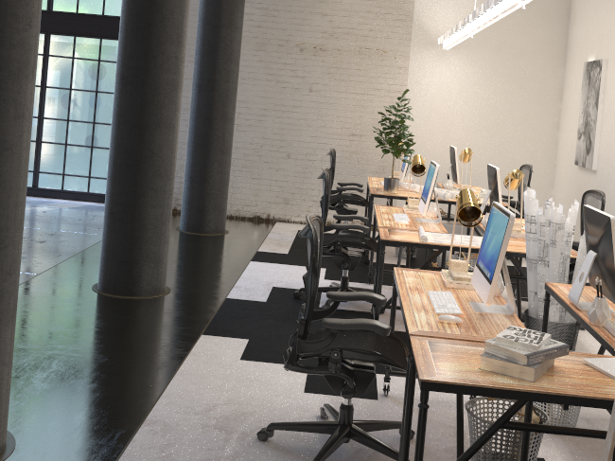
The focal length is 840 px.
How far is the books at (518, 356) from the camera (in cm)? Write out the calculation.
Edge pixels: (484, 350), (568, 353)
Real size ≈ 30.7 cm
Apparent size = sqrt((568 - 484)^2 + (353 - 350)^2) = 84 px
Distance = focal length * real size / apparent size = 840 * 30.7 / 84 = 307.0 cm
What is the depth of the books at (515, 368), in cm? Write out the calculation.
Edge pixels: (480, 359), (552, 366)
Real size ≈ 26.5 cm
Apparent size = sqrt((552 - 480)^2 + (366 - 359)^2) = 72 px
Distance = focal length * real size / apparent size = 840 * 26.5 / 72 = 309.2 cm
